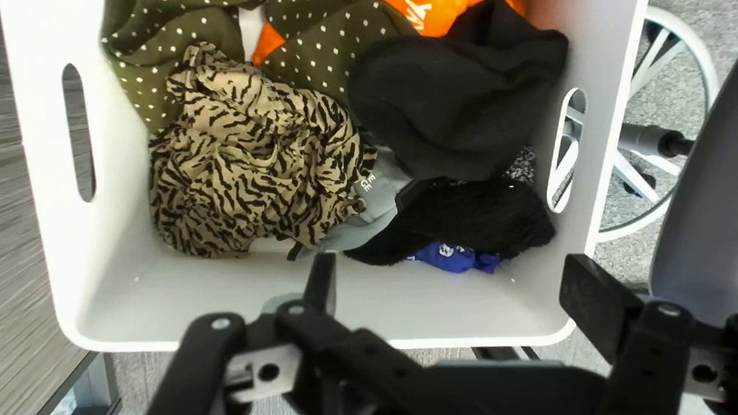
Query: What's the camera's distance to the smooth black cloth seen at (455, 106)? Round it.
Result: 33cm.
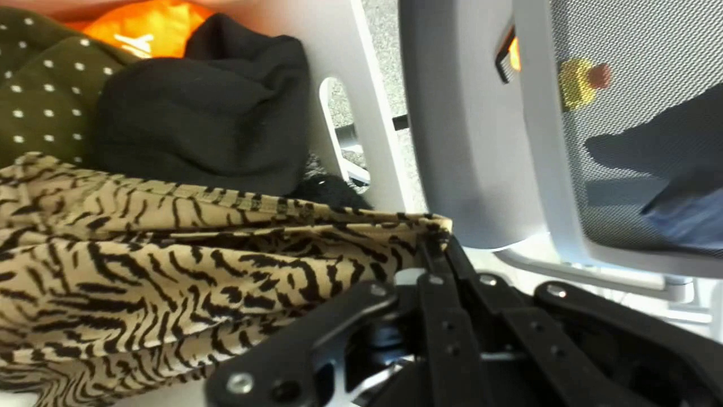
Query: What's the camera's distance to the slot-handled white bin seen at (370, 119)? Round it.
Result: 33cm.
